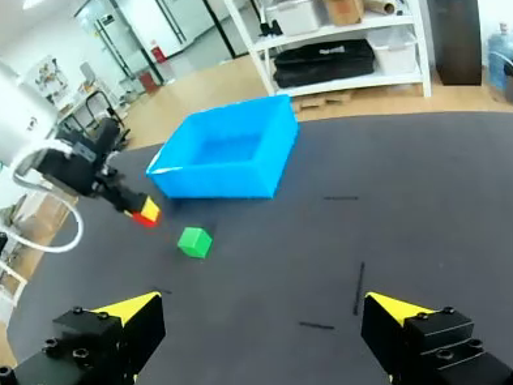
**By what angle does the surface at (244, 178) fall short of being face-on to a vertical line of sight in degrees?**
88°

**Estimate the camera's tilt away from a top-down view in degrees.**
50°

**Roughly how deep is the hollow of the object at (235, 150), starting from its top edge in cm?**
7.2 cm

